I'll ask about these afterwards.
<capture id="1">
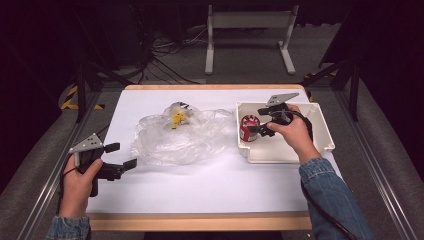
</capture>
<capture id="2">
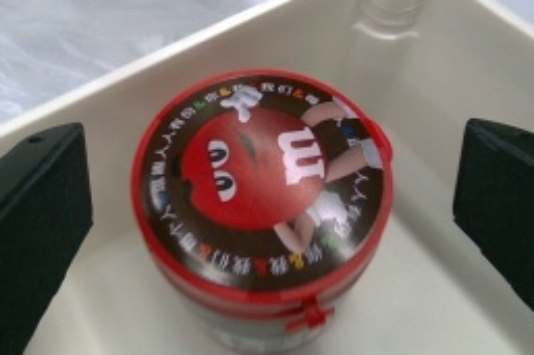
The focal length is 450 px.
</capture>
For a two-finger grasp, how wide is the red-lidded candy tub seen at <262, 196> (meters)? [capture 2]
My estimate is 0.064 meters.

